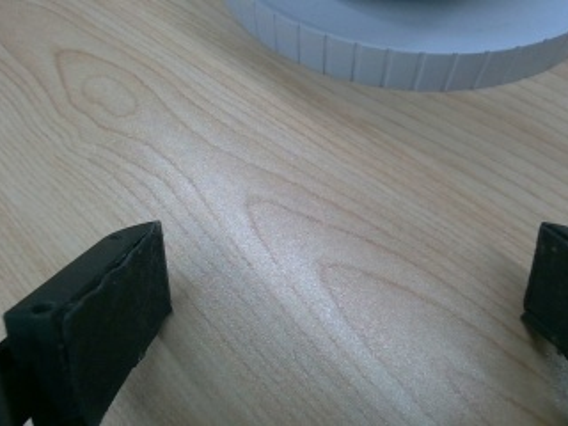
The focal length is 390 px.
- What is the direct line distance between the spot at pixel [547, 339] and the spot at pixel [432, 169] (cm)?
- Roughly 5.3 cm in a straight line.
- depth of the spot at pixel [547, 339]
Measure in cm.
- Somewhere near 8.7 cm.
- Which is farther away in this picture, the spot at pixel [547, 323] or the spot at pixel [265, 205]?
- My answer is the spot at pixel [265, 205].
- What's the depth to the spot at pixel [47, 199] (cm)?
- About 11.6 cm.
